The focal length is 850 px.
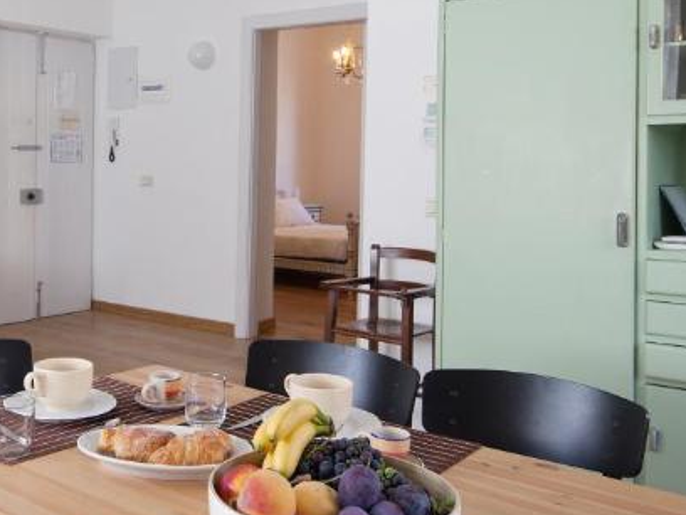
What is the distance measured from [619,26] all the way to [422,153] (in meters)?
1.03

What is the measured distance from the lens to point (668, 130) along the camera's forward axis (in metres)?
2.86

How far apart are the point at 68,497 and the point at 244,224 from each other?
176 inches

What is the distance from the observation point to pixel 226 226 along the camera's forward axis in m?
5.73

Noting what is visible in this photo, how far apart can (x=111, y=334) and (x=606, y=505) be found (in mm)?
4693

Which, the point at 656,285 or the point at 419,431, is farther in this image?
the point at 656,285

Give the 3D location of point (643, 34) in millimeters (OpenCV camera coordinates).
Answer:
(895, -688, 2679)

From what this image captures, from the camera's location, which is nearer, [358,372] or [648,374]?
[358,372]

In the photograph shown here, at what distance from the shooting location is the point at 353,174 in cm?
933

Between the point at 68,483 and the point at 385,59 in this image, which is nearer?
the point at 68,483

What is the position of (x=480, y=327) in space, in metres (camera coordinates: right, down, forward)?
(0.44, 0.22, 3.04)

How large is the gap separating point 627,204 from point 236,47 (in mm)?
3424

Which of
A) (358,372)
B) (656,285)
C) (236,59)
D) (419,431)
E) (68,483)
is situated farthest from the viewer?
(236,59)

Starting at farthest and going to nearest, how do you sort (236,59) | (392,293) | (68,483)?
(236,59) > (392,293) > (68,483)

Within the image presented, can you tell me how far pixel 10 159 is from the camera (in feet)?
18.6

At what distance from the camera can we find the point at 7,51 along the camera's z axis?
5530 mm

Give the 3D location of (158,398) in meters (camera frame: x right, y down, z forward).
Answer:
(-0.36, 0.27, 1.67)

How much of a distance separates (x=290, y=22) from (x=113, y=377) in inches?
153

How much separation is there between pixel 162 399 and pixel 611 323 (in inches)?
64.0

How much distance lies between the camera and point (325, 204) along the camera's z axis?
9.48 meters

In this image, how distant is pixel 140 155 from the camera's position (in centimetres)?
609

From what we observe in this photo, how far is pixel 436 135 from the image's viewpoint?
10.4ft

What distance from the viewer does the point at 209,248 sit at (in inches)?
230
